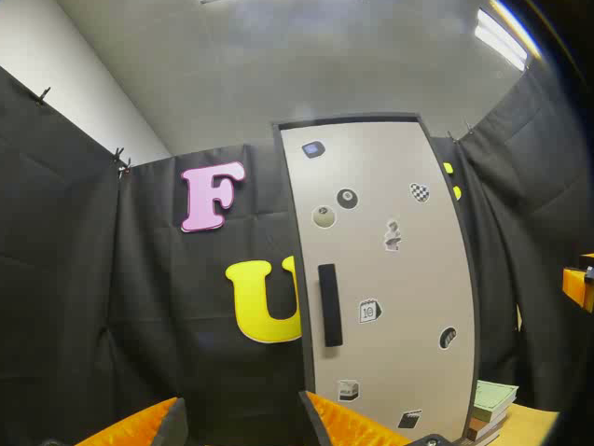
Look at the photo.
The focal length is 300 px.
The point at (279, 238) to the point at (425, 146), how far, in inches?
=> 25.9 inches
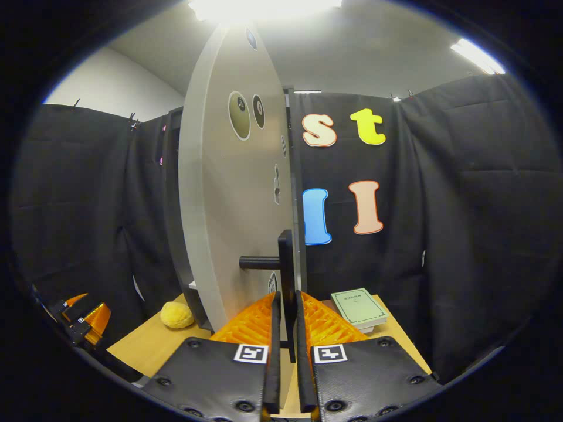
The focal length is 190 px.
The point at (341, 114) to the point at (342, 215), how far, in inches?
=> 5.4 inches
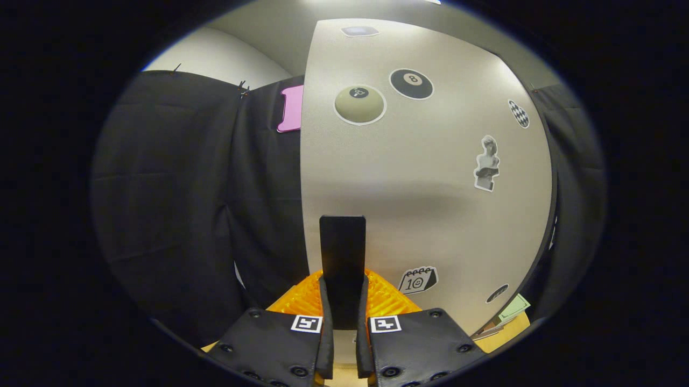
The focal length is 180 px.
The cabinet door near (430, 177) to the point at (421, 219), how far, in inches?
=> 1.9 inches
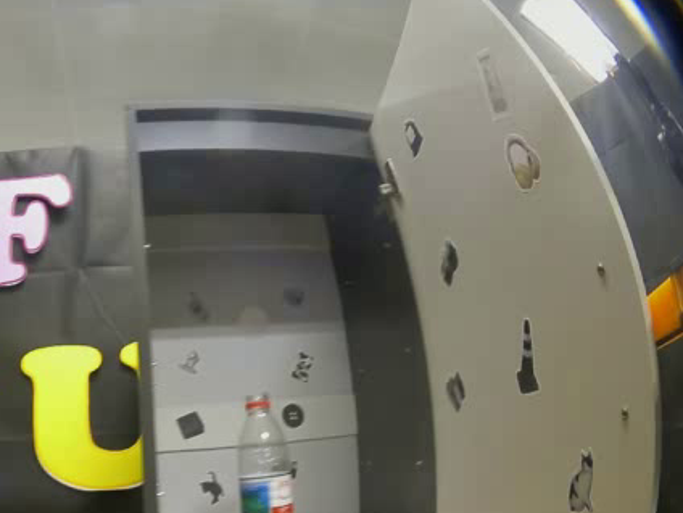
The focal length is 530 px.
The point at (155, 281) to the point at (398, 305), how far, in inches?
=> 16.1 inches
